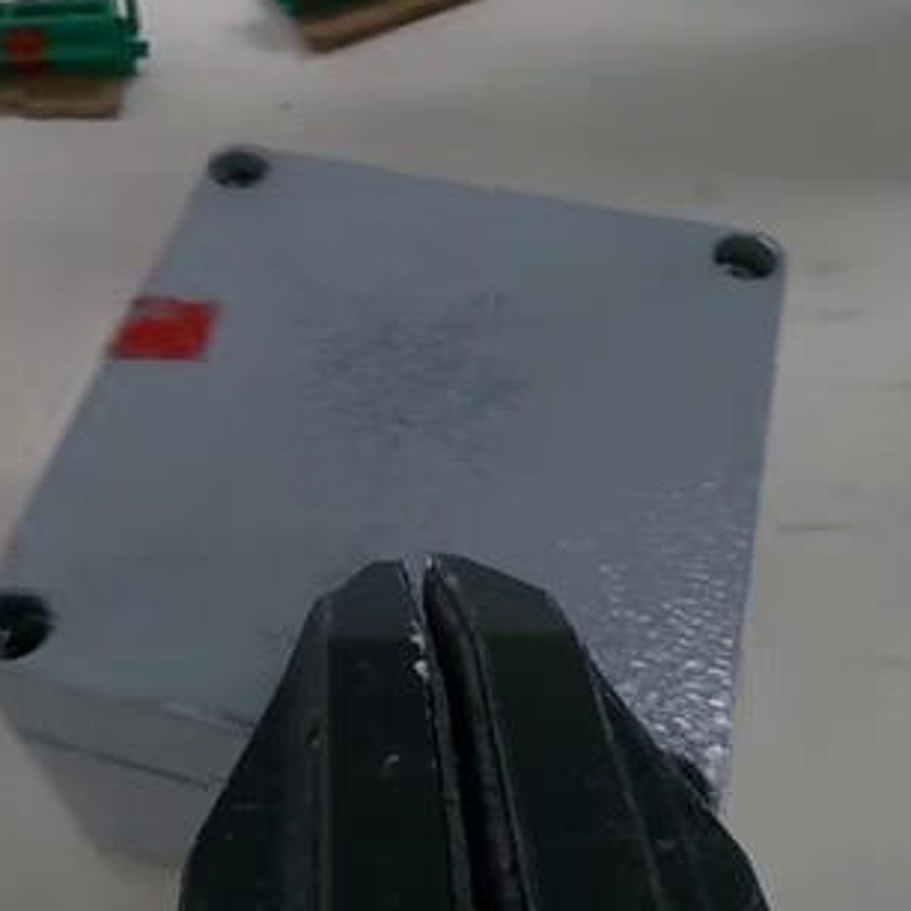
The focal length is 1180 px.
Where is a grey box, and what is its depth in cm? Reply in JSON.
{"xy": [519, 385], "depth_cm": 12.3}
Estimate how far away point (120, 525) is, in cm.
11.3
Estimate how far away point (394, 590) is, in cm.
8.7
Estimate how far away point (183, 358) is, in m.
0.125
